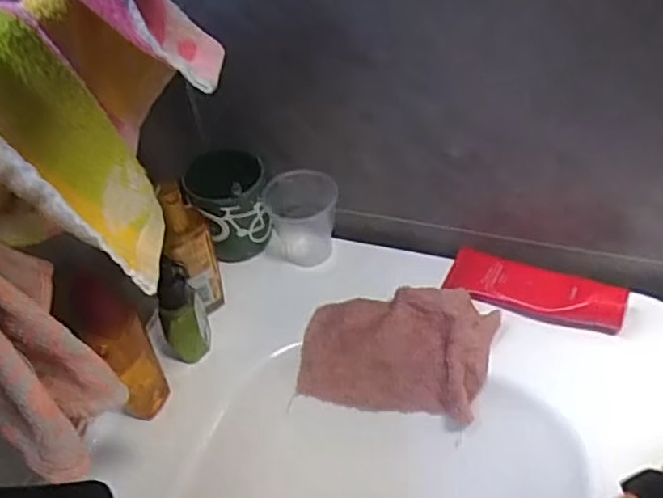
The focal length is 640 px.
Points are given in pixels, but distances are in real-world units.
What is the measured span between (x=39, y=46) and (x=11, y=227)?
0.337 feet

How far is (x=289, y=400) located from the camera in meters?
0.61

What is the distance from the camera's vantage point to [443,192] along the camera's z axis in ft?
2.01

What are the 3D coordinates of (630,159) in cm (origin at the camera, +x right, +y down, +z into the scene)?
(24.7, -7.4, 52.7)

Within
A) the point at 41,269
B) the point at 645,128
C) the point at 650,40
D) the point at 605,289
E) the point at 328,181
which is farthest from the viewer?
the point at 328,181

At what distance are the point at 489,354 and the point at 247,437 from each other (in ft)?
0.78

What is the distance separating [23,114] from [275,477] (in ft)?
1.32

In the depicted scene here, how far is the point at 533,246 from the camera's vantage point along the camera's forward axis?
0.63 meters

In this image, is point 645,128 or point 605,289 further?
point 605,289

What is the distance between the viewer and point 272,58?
1.804ft

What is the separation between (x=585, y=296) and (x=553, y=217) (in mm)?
78

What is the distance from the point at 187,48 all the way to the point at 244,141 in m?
0.24

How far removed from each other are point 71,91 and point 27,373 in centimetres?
15.8

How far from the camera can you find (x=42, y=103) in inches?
13.66

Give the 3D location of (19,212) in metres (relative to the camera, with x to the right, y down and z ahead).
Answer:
(-0.177, -0.021, 0.362)

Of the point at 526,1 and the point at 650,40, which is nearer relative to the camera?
the point at 650,40

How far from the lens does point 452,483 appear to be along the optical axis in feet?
1.93

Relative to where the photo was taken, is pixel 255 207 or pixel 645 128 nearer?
pixel 645 128

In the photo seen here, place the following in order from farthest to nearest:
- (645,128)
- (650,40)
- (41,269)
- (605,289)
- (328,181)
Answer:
1. (328,181)
2. (605,289)
3. (645,128)
4. (650,40)
5. (41,269)

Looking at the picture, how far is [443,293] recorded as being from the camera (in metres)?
0.60

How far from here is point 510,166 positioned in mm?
563

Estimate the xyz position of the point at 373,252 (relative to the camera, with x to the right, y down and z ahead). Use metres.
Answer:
(0.045, 0.004, 0.680)

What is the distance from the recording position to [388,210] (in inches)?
25.94
